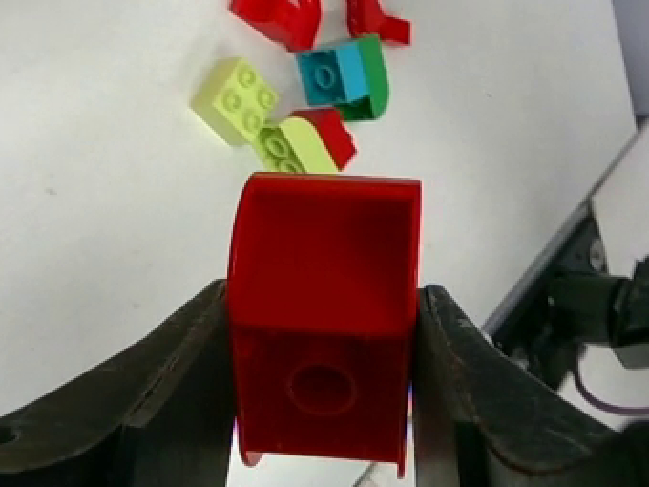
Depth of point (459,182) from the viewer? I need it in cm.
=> It's 54.5 centimeters away.
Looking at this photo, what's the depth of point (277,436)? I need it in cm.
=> Close to 14.2 centimeters.
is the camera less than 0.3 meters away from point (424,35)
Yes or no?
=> No.
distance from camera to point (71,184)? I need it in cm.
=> It's roughly 33.2 centimeters from the lens.
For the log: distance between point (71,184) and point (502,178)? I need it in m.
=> Close to 0.362 meters.
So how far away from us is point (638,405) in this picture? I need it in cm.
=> Depth: 80.3 centimeters.
